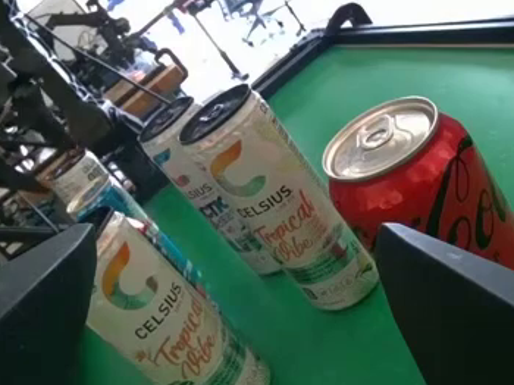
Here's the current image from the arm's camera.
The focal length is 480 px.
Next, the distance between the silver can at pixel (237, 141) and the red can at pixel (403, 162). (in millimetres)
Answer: Around 105 millimetres, point to point.
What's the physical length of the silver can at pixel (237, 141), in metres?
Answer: Roughly 0.165 metres at its longest.
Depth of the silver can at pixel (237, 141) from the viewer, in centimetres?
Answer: About 27.9 centimetres.
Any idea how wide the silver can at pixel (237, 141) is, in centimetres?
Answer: 5.3 centimetres, roughly.
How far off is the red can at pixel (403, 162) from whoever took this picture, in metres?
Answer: About 0.197 metres from the camera.
